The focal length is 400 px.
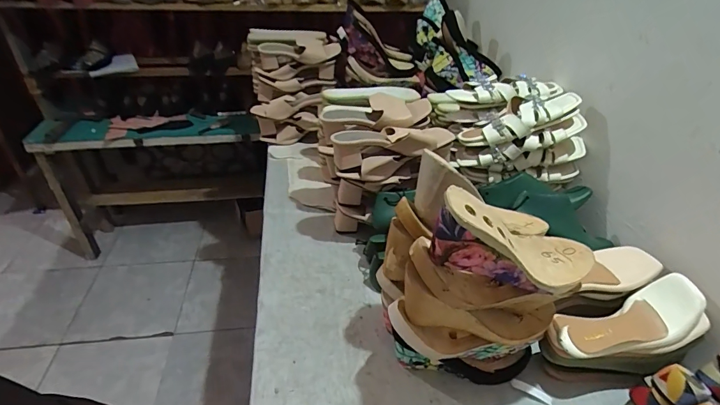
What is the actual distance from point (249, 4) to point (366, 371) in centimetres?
122.2

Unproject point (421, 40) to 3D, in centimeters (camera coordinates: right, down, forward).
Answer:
(19.4, -51.0, 126.0)

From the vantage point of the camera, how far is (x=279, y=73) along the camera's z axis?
1161 mm

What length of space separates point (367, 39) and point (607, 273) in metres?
0.785

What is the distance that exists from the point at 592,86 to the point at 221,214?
1.638 m

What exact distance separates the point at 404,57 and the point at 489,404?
0.989 meters

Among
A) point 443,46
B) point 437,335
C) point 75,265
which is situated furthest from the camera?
point 75,265

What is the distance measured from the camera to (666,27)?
59.2cm

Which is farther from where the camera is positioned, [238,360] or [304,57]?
[238,360]

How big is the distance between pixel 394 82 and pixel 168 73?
853mm

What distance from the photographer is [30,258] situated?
1724 millimetres

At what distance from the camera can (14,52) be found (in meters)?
1.368

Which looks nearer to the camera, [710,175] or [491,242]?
[491,242]

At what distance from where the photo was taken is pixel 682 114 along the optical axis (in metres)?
0.609

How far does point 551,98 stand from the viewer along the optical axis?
2.764ft

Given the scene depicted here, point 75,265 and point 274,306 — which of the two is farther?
point 75,265

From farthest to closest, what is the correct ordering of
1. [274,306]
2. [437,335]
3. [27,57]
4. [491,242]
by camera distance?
[27,57], [274,306], [437,335], [491,242]

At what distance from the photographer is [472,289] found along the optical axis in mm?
520

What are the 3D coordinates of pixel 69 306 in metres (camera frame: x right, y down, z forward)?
(-1.130, 0.403, 1.552)

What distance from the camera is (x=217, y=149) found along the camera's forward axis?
2025mm

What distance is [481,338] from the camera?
1.883 feet

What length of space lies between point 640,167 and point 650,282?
19.9 centimetres

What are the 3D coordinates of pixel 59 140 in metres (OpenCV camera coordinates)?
(-1.027, -0.213, 1.367)
